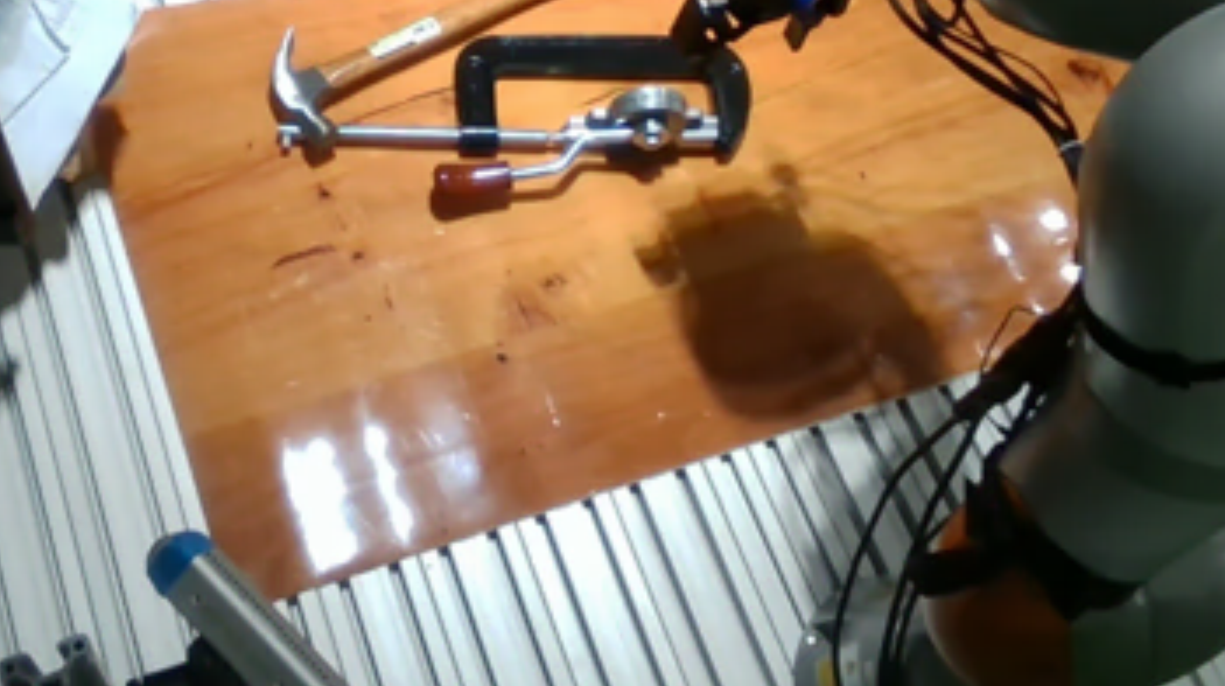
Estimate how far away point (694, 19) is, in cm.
125.4
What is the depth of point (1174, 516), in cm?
87.1
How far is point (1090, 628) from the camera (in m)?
0.924
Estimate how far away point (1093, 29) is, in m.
0.852
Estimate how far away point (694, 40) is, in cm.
126.1
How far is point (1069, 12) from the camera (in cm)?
84.8
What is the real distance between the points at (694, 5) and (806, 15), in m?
0.101
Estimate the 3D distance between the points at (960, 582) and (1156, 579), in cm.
11.3
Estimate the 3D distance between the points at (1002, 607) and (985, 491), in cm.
6.8
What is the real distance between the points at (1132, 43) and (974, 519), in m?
0.301
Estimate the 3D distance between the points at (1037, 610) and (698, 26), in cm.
52.2
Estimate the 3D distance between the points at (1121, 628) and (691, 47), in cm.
55.3
